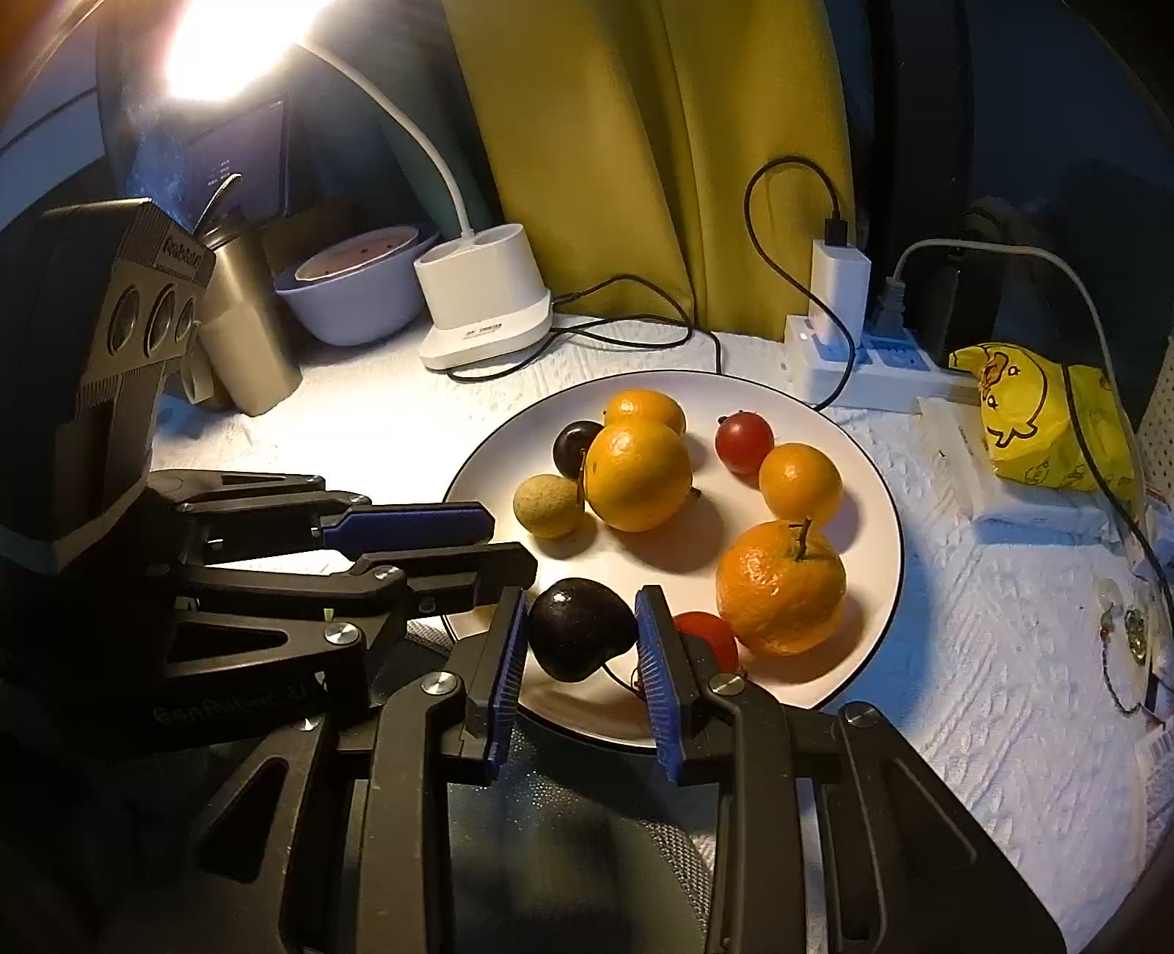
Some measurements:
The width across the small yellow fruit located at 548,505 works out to 2.6 cm.
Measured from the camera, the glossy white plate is 17.2 cm away.
